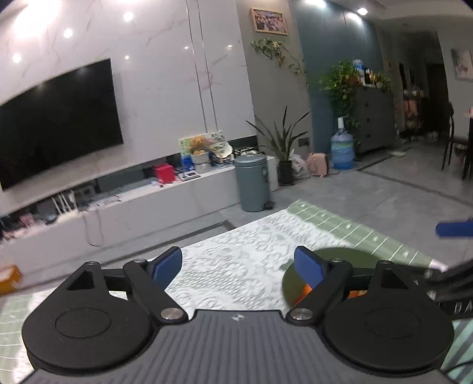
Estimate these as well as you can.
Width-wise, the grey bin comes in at 9 in.
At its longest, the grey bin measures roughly 17 in.
